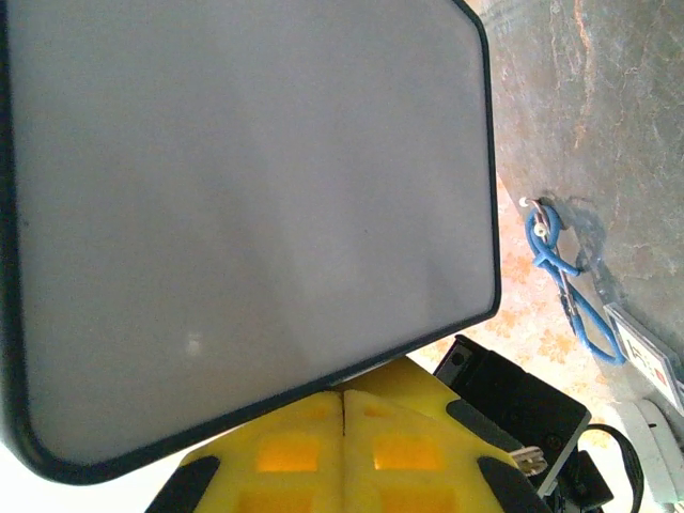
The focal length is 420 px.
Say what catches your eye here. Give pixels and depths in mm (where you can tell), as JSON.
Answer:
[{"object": "white tag", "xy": [641, 347], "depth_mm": 324}, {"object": "blue cord", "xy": [561, 283]}]

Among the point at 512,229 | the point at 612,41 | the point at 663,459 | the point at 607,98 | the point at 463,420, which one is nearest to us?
the point at 463,420

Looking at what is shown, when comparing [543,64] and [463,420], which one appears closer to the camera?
[463,420]

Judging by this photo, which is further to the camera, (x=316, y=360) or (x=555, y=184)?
(x=555, y=184)

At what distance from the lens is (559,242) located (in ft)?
1.541

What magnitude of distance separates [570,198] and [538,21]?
15.9cm

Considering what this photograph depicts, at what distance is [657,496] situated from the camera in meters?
0.377

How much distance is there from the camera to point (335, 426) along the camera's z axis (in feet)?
0.242

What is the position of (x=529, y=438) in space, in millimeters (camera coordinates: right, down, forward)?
(66, 67, 150)

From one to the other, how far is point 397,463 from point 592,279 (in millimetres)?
414

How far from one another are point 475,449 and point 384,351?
0.163 feet

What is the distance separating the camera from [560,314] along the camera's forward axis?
0.680 meters

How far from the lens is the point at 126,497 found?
1.991 feet

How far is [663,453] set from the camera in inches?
14.95

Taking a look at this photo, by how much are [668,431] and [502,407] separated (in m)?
0.337

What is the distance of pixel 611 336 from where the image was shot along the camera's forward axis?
411 millimetres

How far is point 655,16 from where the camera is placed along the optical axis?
15.9 cm

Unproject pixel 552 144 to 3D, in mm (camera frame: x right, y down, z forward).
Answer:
(169, -89, 341)
